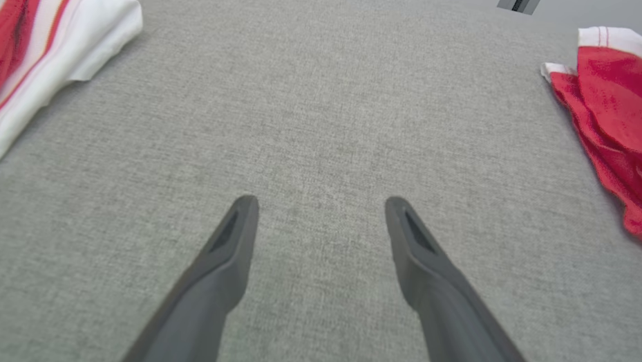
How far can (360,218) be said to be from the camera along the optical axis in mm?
140

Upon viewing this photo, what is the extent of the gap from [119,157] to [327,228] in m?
0.096

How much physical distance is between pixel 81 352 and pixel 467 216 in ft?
0.487

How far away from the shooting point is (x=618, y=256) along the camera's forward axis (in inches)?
5.44

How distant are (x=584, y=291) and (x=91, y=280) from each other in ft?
0.604

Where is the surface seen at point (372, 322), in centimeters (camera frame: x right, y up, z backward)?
(1.8, -4.9, -11.6)

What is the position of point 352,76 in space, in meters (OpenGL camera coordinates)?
(0.019, 0.062, -0.203)

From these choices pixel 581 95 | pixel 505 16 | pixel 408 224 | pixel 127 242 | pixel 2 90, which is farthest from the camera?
pixel 505 16

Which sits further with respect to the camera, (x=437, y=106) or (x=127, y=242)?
(x=437, y=106)

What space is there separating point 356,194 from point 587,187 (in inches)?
4.66

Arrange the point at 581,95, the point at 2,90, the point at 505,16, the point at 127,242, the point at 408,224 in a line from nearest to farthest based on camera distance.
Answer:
1. the point at 408,224
2. the point at 127,242
3. the point at 2,90
4. the point at 581,95
5. the point at 505,16

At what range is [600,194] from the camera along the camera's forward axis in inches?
6.25

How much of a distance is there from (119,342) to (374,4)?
29.0 centimetres

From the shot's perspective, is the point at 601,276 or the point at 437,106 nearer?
the point at 601,276

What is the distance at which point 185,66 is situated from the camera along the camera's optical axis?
0.196 meters

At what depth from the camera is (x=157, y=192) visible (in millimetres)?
140

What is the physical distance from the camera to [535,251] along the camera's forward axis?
5.38 inches

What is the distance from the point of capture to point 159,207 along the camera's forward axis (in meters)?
0.136

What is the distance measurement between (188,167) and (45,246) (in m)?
0.058

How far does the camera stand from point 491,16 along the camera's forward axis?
0.296 m

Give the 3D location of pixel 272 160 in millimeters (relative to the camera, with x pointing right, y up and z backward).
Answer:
(-22, 9, -155)

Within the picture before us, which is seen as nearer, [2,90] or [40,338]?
[40,338]

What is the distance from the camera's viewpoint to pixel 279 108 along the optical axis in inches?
7.02
